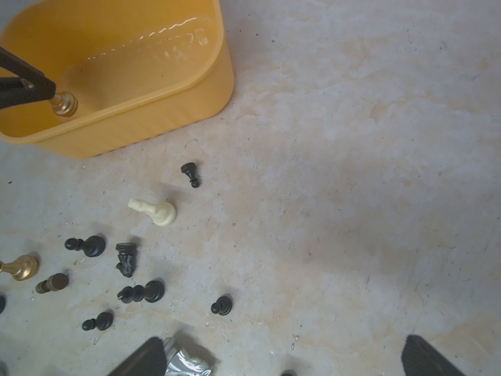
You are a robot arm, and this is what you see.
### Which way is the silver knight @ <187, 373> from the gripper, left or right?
left

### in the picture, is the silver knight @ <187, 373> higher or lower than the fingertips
Lower.

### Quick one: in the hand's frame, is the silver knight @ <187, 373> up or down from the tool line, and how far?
Down by 125 mm.

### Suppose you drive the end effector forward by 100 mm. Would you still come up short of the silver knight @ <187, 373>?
No.

